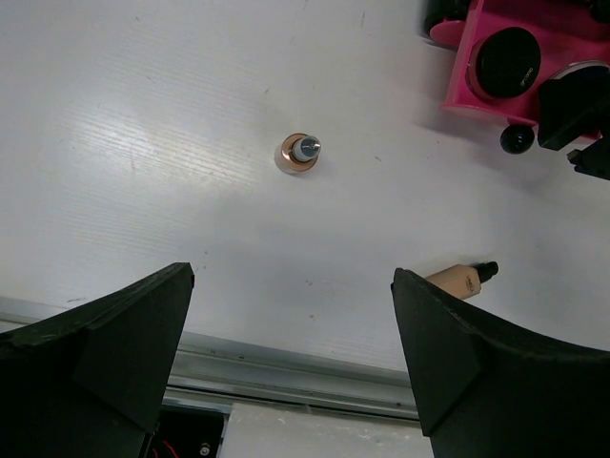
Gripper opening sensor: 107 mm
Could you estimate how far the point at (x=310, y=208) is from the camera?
approx. 41.6 centimeters
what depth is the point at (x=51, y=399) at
approx. 6.9 centimeters
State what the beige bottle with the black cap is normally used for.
Applying makeup to the skin
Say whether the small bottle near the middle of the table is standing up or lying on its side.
It is standing upright.
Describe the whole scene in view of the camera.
A pale tabletop is seen from above, with a small bottle near the middle and a beige bottle with a black cap lying near the right gripper finger. A bright pink container holding dark-lidded items is in the upper right corner. Two black gripper fingers reach in from the lower corners, and a metal rail runs along the table's near edge.
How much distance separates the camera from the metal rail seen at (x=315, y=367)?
approx. 44.0 centimeters
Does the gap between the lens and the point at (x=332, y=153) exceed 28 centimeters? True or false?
true
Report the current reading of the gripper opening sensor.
The gripper opening sensor reads 107 mm.
